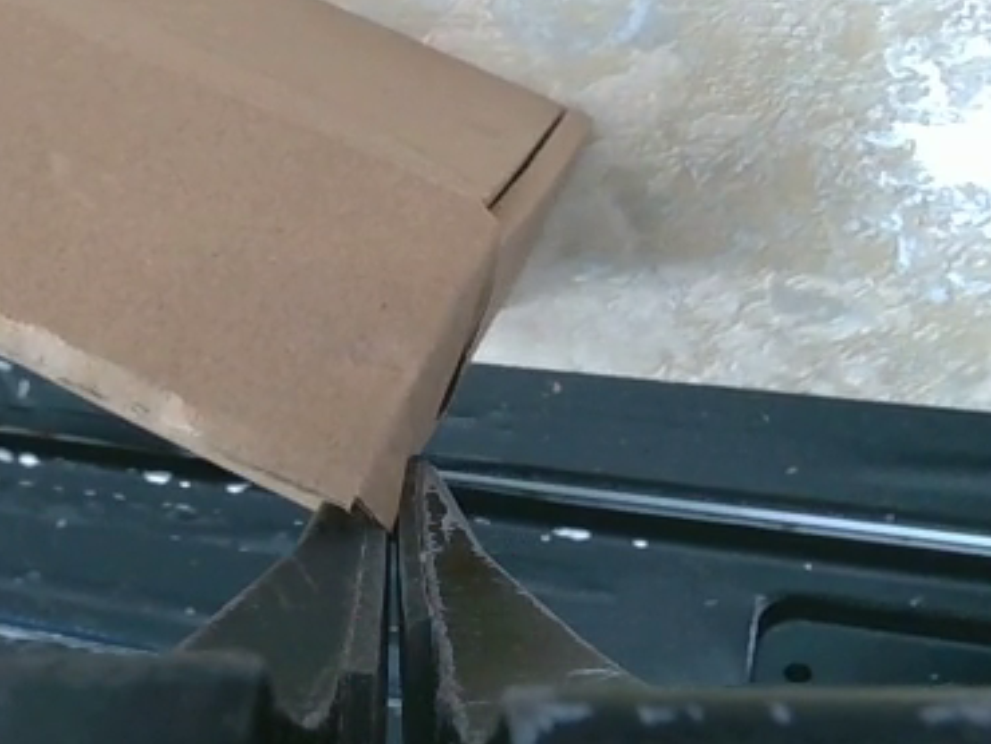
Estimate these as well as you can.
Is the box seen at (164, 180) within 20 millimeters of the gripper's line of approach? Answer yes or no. no
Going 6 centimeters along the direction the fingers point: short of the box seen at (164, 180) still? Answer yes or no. no
